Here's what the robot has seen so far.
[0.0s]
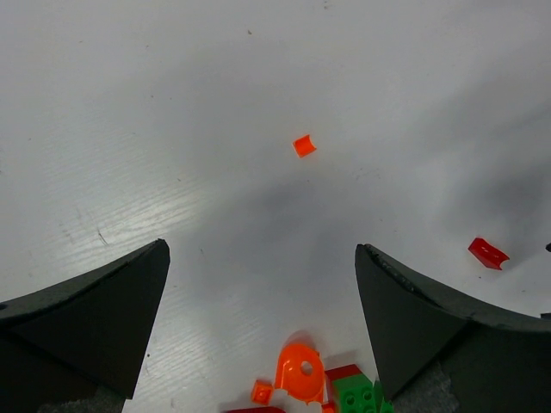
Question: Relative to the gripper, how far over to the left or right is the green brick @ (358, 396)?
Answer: right 8 centimeters

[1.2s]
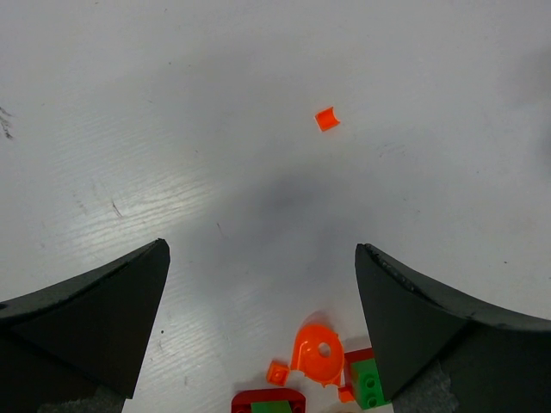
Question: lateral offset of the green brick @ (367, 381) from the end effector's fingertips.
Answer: right 8 centimeters

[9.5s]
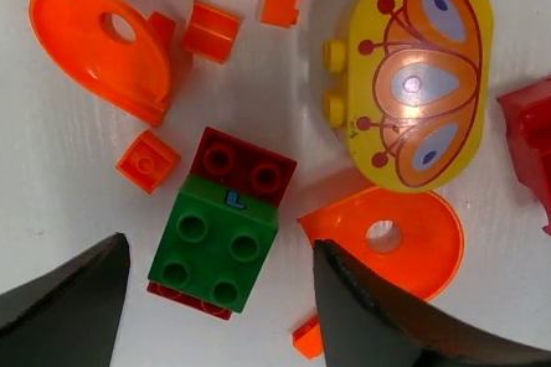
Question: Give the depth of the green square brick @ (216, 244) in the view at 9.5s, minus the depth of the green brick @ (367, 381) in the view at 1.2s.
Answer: -13 centimeters

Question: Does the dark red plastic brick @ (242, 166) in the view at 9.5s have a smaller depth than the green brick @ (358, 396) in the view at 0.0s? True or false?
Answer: true

